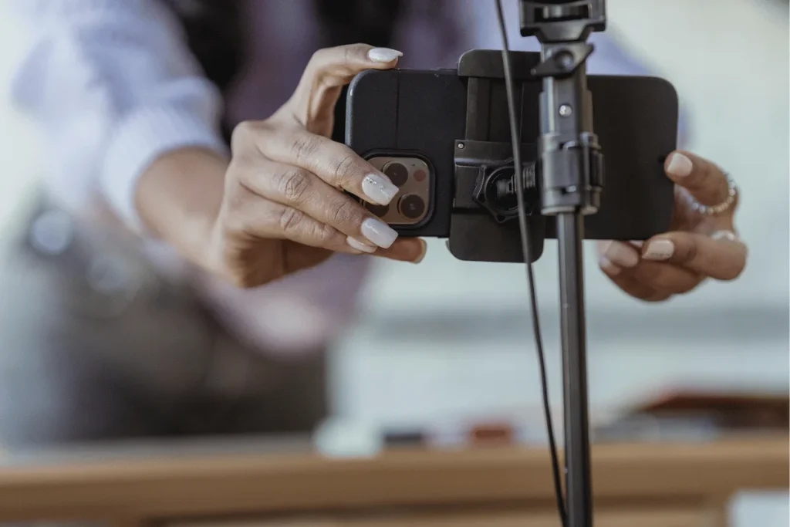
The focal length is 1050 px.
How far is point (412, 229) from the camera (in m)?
0.492
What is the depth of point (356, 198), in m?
0.492
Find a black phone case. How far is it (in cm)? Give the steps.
Pixel: (447, 124)
Endpoints: (348, 119), (663, 162)
Size in pixels = √((663 − 348)² + (162 − 119)²) = 318 px
True size ≈ 14.9 cm
Depth = focal length × true size / size in pixels = 1050 × 14.9 / 318 = 49.2 cm
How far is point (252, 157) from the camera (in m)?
0.538
